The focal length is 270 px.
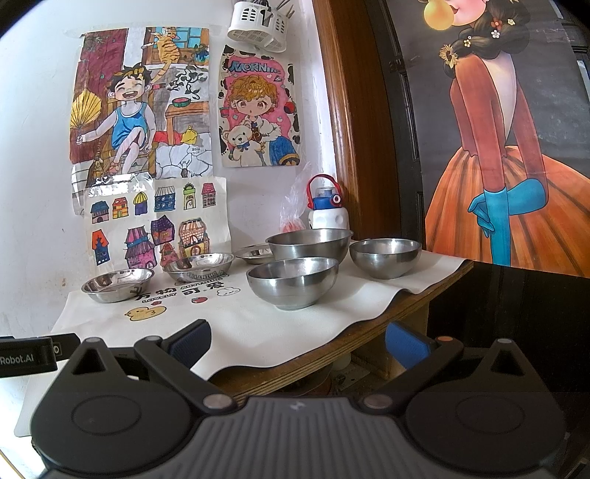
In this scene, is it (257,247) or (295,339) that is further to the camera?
(257,247)

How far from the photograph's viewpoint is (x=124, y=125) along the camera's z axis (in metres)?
0.50

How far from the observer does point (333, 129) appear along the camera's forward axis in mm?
774

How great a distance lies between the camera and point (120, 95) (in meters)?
0.48

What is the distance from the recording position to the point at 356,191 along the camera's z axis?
776 mm

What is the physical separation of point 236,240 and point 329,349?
0.52 metres

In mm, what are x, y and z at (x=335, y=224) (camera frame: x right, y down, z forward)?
(98, -85, 725)

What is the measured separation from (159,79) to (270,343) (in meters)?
0.69

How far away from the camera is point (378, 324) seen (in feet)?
1.00

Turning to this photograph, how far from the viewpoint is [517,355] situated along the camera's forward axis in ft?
0.21

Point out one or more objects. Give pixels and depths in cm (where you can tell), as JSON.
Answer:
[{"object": "medium bowl", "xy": [292, 282], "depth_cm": 33.2}, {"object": "wooden table", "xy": [369, 332], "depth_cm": 29.5}, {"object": "large bowl", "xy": [309, 243]}, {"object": "small bowl", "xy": [384, 257], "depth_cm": 40.7}]

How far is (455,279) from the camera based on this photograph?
42.1 centimetres

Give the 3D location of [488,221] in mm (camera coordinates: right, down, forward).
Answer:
(557, -102, 659)

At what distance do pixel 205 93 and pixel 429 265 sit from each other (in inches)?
27.01

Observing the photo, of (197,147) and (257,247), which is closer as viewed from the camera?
(197,147)

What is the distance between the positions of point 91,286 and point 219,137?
1.589 ft

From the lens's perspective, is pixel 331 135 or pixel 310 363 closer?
pixel 310 363

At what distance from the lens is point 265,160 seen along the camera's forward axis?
2.447ft
